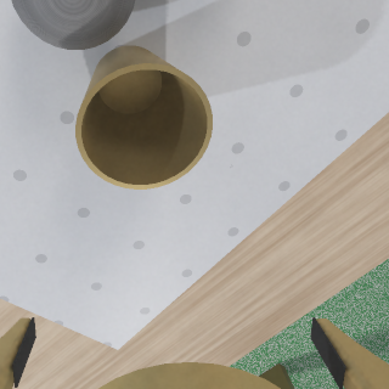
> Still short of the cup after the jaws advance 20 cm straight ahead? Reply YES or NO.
NO
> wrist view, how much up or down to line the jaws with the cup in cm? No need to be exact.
6 cm up
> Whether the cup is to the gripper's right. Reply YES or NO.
NO
